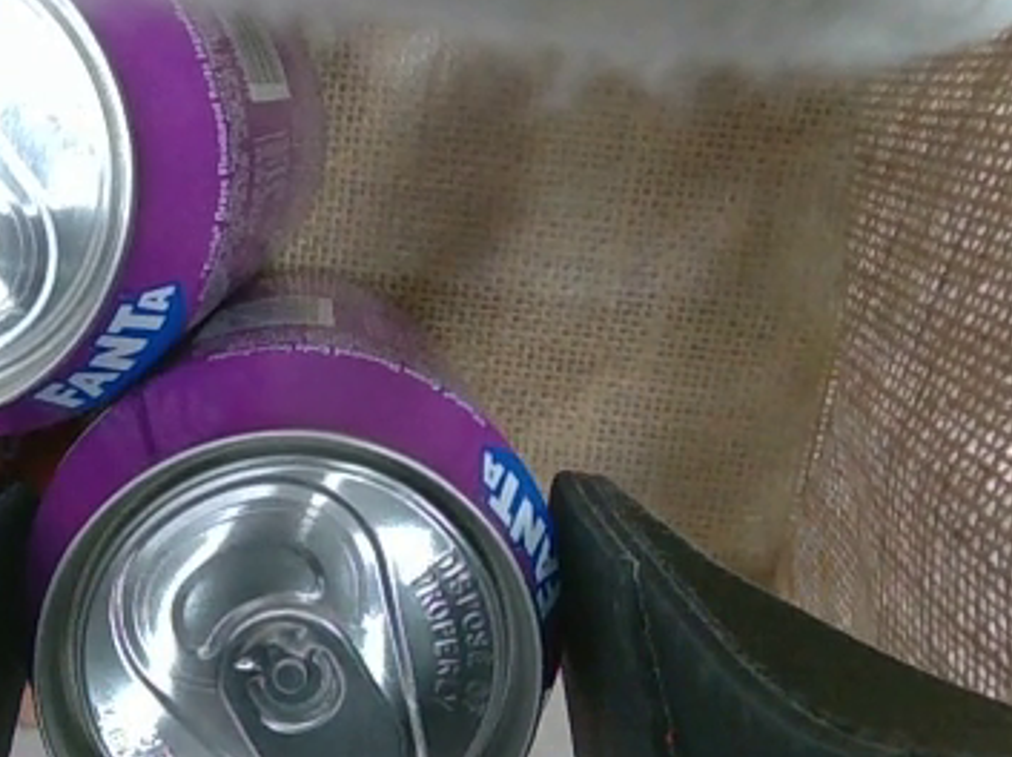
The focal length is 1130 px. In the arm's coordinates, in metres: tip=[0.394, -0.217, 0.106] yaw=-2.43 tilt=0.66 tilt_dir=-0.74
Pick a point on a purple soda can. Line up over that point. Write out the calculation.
Purple soda can: at (293, 566)
Where the gripper would land: (297, 498)
Offset right in the image ≈ 0.005 m
Offset up in the image ≈ 0.006 m, after correcting for the viewing angle (in raw pixels, the point is below the landing spot)
Image right, in the arm's axes = (cos(yaw), sin(yaw)) = (cos(-2.43), sin(-2.43)) = (-0.757, -0.653)
Image up, in the arm's axes = (-sin(yaw), cos(yaw)) = (0.653, -0.757)
Move = offset right × image right + offset up × image up = 0.005 × (-0.757, -0.653) + 0.006 × (0.653, -0.757) = (0.000, -0.008) m
Goal = tip + move = (0.394, -0.217) + (0.000, -0.008) = (0.394, -0.225) m
Distance to move = √(0.000² + (-0.008)²) = 0.008 m
Lined up to begin with (within 0.02 m)? 0.008 < 0.02, so yes
